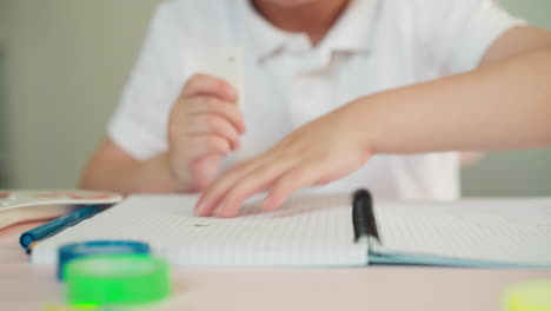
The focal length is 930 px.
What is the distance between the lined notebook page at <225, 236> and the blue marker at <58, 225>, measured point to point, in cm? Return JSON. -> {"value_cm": 9.7}
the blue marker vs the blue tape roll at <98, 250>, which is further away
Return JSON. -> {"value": "blue marker"}
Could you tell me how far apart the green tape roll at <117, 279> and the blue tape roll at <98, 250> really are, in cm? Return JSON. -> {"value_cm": 5.3}
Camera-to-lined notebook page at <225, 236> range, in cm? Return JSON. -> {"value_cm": 45.3}
